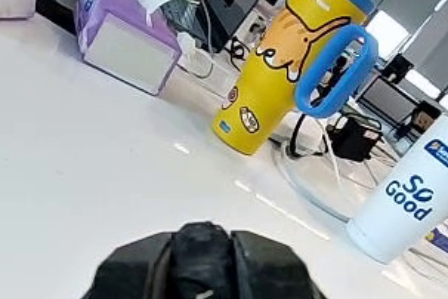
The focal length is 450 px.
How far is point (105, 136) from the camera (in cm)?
37.1
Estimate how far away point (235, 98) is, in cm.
52.9
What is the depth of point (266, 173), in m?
0.541
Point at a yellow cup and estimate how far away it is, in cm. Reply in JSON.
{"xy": [302, 42], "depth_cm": 47.9}
